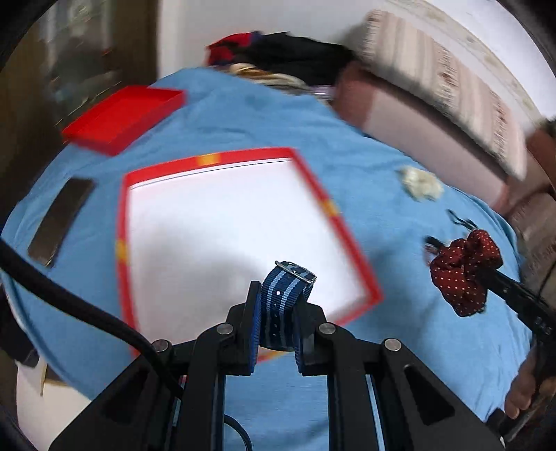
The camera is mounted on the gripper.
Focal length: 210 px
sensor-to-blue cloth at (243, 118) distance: 403 millimetres
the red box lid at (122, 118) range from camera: 348 millimetres
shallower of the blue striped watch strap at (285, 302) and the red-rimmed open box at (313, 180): the blue striped watch strap
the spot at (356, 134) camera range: 502 millimetres
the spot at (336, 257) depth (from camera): 262 millimetres
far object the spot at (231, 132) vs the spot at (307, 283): the spot at (231, 132)
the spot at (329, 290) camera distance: 236 millimetres
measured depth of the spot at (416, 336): 225 millimetres
